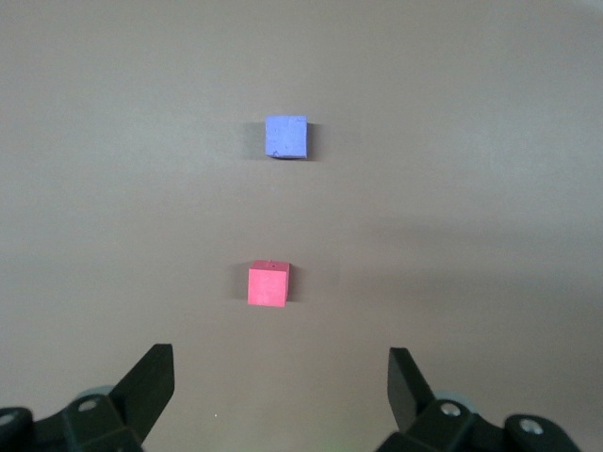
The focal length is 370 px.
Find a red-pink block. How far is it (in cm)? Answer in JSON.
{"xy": [268, 275], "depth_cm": 57.8}
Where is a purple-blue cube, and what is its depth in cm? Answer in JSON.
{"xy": [285, 131], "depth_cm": 54.6}
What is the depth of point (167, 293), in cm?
64.6
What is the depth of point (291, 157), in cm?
60.7
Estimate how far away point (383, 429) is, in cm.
66.9
